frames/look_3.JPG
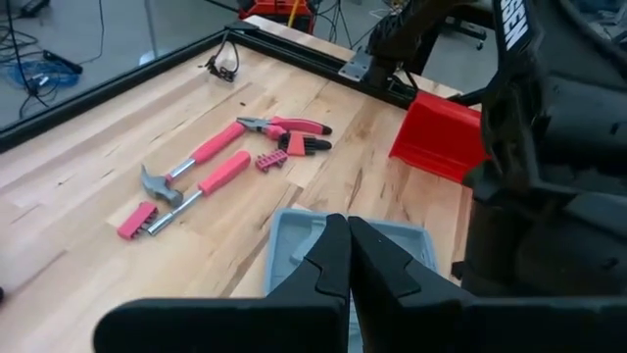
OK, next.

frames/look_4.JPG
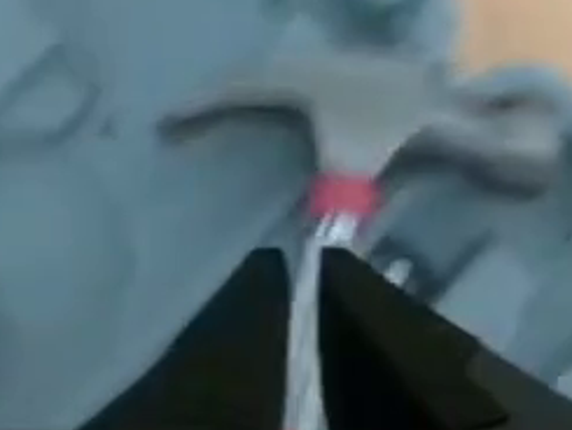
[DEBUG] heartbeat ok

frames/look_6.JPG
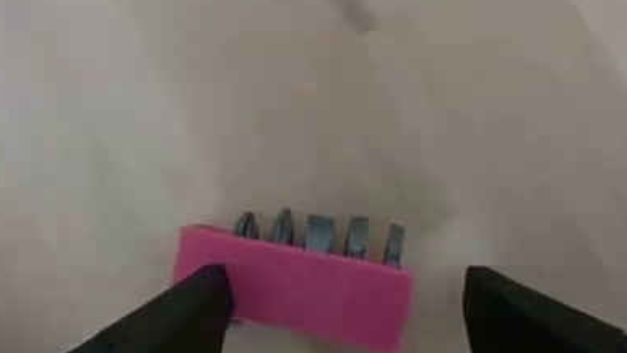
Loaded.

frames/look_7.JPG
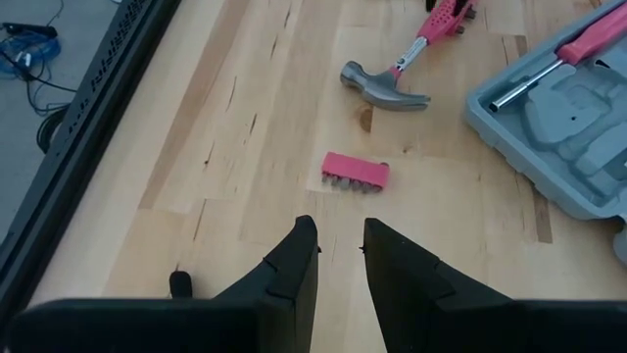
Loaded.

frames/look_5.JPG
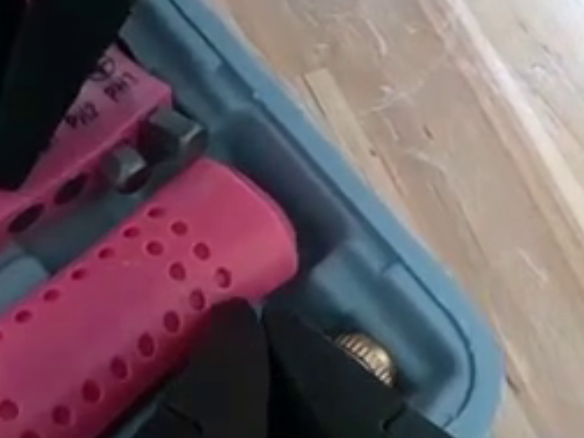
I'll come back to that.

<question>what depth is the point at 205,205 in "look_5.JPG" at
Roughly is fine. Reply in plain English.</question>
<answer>The range from the camera to the point at 205,205 in "look_5.JPG" is 0.1 m.</answer>
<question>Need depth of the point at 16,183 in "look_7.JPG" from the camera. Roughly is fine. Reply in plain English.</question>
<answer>From the lens, the point at 16,183 in "look_7.JPG" is about 1.2 m away.</answer>
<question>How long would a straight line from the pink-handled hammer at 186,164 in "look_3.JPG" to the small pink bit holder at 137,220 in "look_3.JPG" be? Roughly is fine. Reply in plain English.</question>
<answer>The vector from the pink-handled hammer at 186,164 in "look_3.JPG" to the small pink bit holder at 137,220 in "look_3.JPG" has a length of 0.1 m.</answer>
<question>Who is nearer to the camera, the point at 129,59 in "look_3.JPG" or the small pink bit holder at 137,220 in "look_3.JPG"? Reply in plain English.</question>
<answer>Of the small pink bit holder at 137,220 in "look_3.JPG" and the point at 129,59 in "look_3.JPG", the one nearer the lens is the small pink bit holder at 137,220 in "look_3.JPG".</answer>
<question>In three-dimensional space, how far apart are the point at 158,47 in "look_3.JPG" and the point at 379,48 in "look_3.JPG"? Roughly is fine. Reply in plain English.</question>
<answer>As the crow flies, the point at 158,47 in "look_3.JPG" to the point at 379,48 in "look_3.JPG" is 2.1 m.</answer>
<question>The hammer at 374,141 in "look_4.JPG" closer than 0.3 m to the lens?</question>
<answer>Yep</answer>
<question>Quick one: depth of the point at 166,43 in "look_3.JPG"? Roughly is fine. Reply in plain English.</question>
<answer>Seen from the camera, the point at 166,43 in "look_3.JPG" lies at a depth of 2.2 m.</answer>
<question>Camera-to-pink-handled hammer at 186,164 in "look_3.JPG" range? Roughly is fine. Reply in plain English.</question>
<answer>Measured from the camera, the pink-handled hammer at 186,164 in "look_3.JPG" is 0.4 m away.</answer>
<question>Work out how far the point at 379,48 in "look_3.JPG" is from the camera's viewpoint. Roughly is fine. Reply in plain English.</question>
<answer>In camera coordinates, the point at 379,48 in "look_3.JPG" has a depth of 0.6 m.</answer>
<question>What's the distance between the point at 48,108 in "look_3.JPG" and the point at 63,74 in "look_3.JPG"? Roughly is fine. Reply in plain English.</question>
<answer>The distance from the point at 48,108 in "look_3.JPG" to the point at 63,74 in "look_3.JPG" is 1.7 m.</answer>
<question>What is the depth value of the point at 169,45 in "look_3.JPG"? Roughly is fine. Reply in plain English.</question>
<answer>Along the camera's viewing axis, the point at 169,45 in "look_3.JPG" is 2.2 m out.</answer>
